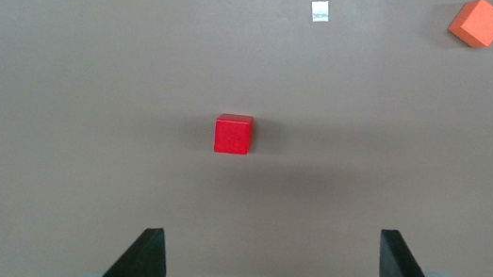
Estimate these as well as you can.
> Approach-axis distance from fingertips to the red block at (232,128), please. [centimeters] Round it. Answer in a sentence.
The approach-axis offset between the TCP and the red block at (232,128) is 36 centimeters.
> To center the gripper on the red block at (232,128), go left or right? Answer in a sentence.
To grasp the red block at (232,128), the jaws have to slide left.
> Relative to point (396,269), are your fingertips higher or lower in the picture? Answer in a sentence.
In the picture, the fingertips appear higher than point (396,269).
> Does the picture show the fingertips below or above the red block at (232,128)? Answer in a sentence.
In the picture, the fingertips are below the red block at (232,128).
